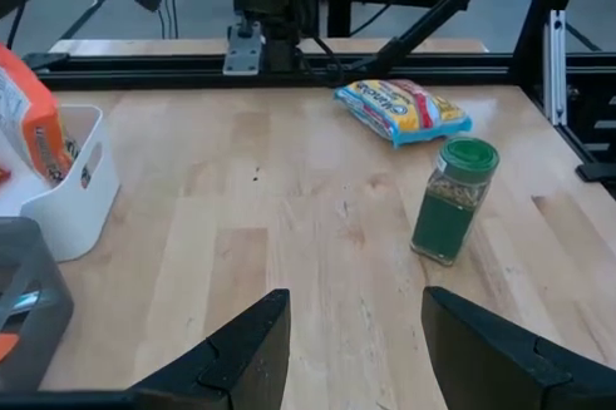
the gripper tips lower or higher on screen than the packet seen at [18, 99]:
lower
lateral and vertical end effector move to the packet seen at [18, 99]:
0.22 m left / 0.05 m up
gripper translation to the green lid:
0.10 m right / 0.00 m up / 0.21 m forward
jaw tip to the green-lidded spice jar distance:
0.23 m
